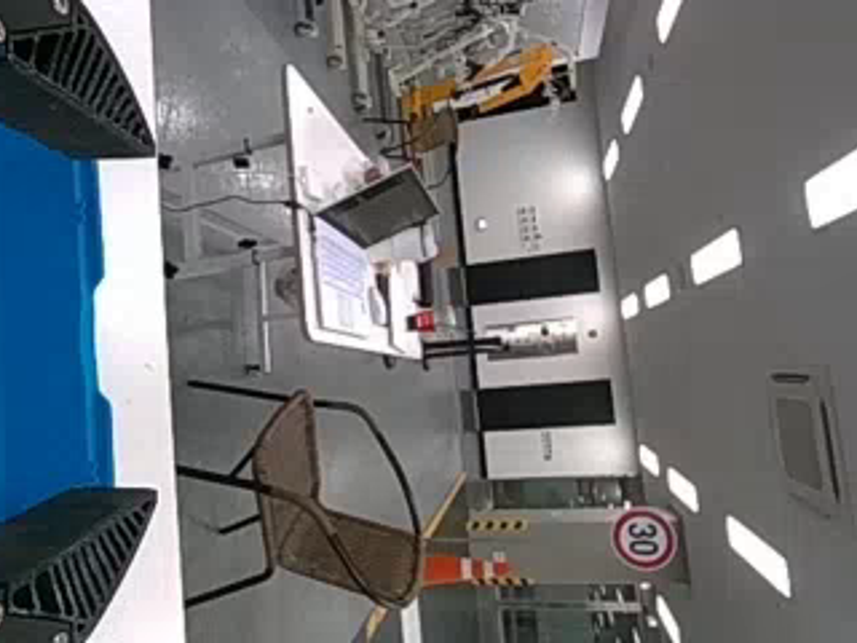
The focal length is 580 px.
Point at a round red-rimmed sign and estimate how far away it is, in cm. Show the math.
Position in the image: (644, 537)
Edge pixels: (614, 541), (676, 541)
Size in pixels = 676 − 614 = 62 px
Physical size ≈ 44.7 cm
Distance from the camera = focal length × physical size ÷ size in pixels = 580 × 44.7 ÷ 62 = 418.2 cm
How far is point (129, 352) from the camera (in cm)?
54.3
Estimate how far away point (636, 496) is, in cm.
911.8
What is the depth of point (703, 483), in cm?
599.8
